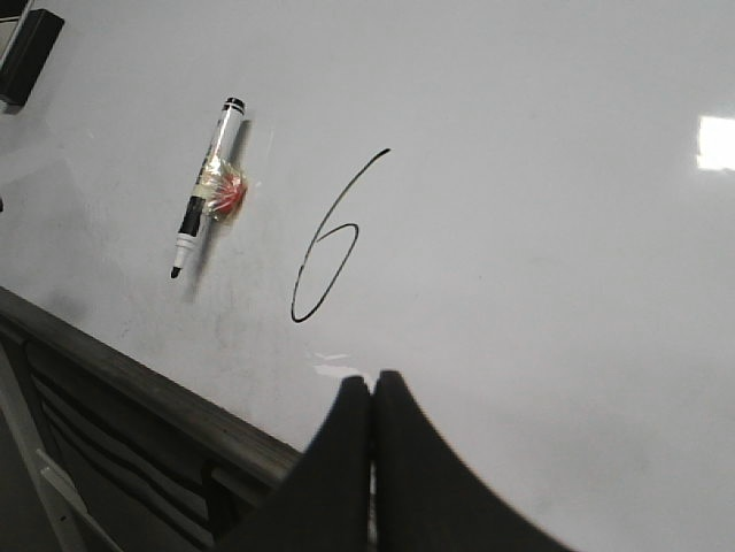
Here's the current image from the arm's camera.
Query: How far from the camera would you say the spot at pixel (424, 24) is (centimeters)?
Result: It's about 36.1 cm away.
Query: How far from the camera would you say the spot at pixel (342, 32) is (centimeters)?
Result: It's about 40.5 cm away.
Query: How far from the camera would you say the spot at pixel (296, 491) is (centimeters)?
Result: It's about 7.4 cm away.
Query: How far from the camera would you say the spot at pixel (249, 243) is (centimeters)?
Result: It's about 38.9 cm away.
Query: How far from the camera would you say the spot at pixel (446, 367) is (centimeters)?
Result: It's about 27.7 cm away.
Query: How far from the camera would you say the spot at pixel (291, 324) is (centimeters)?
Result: It's about 34.3 cm away.
